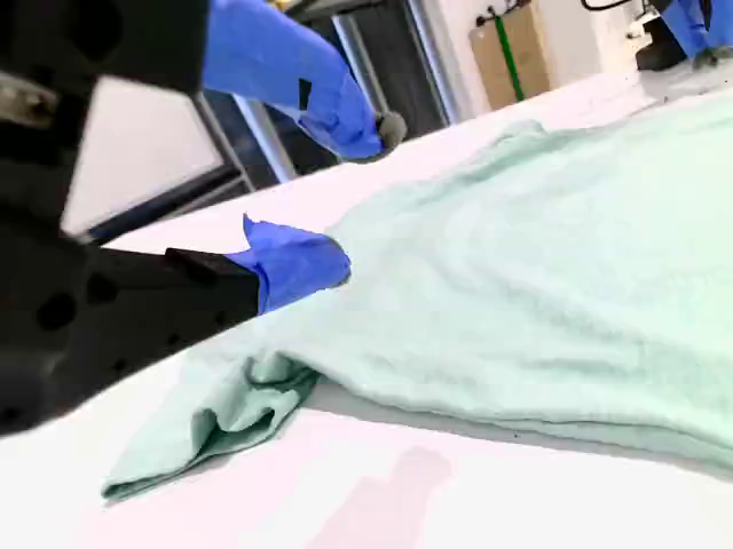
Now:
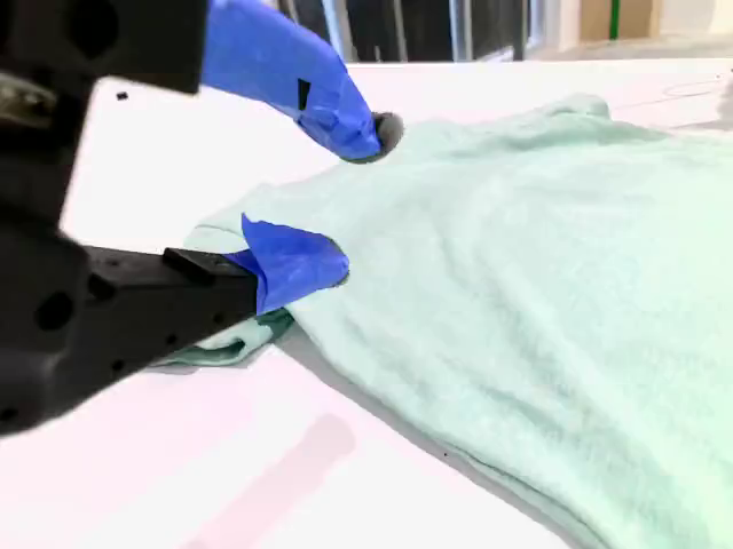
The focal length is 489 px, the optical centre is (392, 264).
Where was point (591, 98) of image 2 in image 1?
[526, 123]
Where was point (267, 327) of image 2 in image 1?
[293, 391]
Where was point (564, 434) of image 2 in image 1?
[625, 371]
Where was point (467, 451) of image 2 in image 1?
[535, 419]
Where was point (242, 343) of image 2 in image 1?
[271, 413]
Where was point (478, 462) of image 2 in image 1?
[551, 428]
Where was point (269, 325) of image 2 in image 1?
[295, 389]
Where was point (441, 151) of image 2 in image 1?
[408, 205]
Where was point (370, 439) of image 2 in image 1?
[433, 451]
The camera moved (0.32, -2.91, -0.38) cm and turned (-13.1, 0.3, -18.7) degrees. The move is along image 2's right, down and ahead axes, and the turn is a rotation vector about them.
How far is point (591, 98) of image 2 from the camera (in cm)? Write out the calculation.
Same point in image 1: (526, 123)
Lens distortion: too large to triangulate
Estimated depth: about 30.4 cm
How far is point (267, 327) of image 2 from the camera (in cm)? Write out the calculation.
Same point in image 1: (293, 391)
Lens distortion: too large to triangulate
Estimated depth: about 17.4 cm
